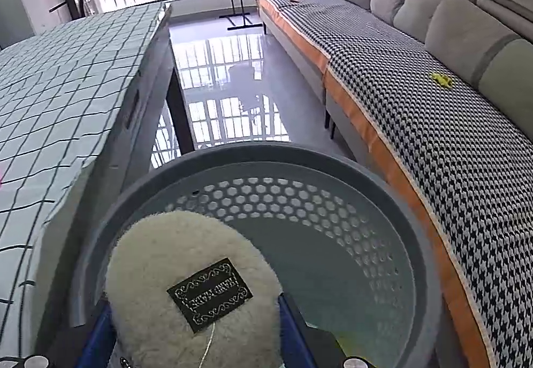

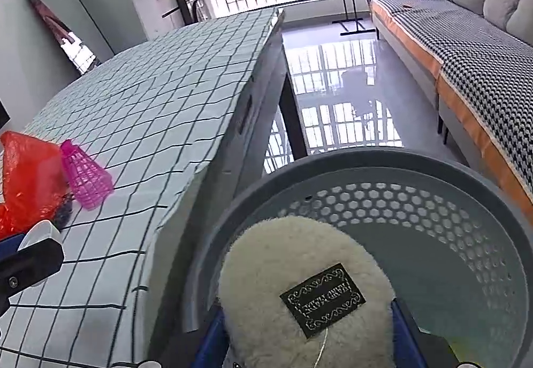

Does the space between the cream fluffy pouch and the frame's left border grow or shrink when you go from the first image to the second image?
grow
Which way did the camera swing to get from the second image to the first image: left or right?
right
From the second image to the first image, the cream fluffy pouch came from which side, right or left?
right
